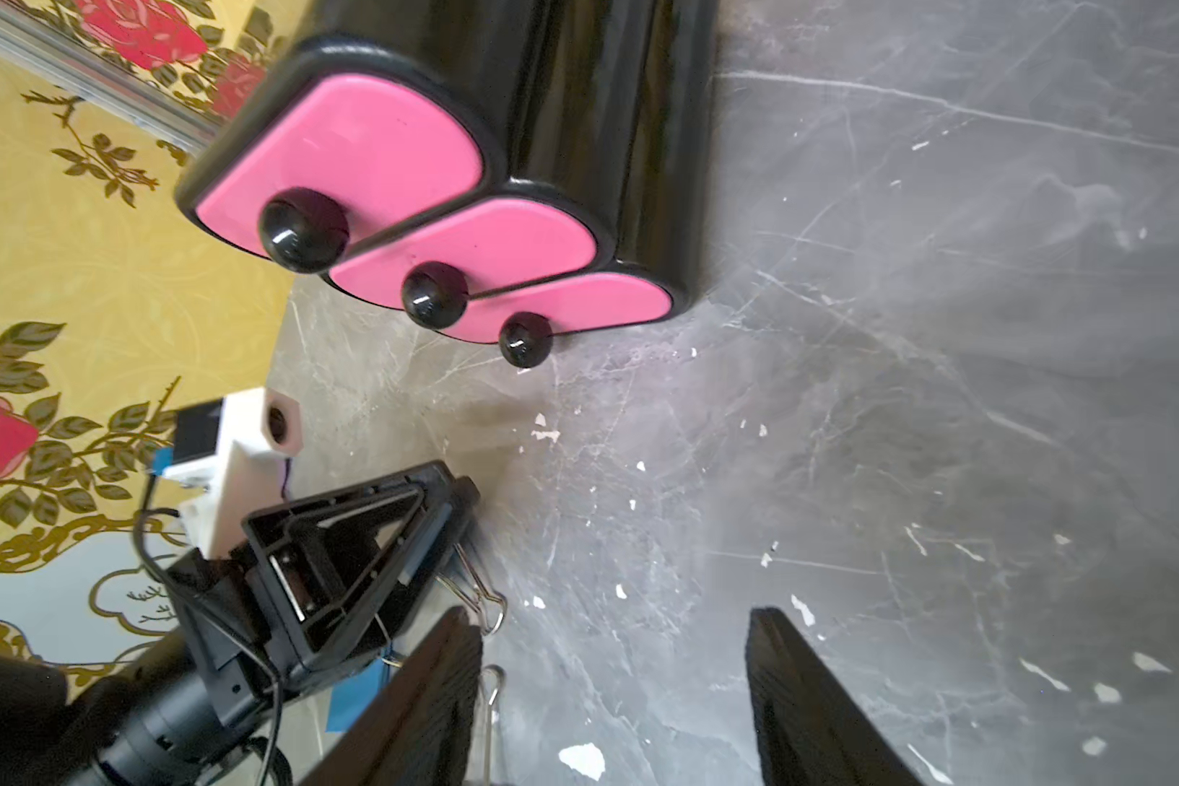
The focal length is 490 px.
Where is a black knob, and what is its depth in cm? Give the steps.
Location: (302, 224)
Endpoints: (285, 267), (321, 194)
Size in the image = sqrt((321 - 285)^2 + (267 - 194)^2) = 81 px
Real size ≈ 3.0 cm
Depth = focal length * real size / size in the image = 490 * 3.0 / 81 = 18.1 cm
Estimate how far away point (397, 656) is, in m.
0.311
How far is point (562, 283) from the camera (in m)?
0.232
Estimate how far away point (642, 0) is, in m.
0.223
